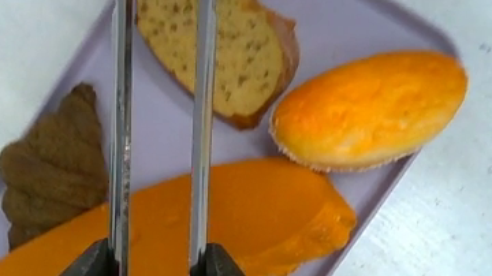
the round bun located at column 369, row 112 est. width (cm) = 5.9
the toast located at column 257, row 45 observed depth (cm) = 33.3
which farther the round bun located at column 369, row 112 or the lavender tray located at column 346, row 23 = lavender tray
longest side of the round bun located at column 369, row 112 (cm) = 11.3
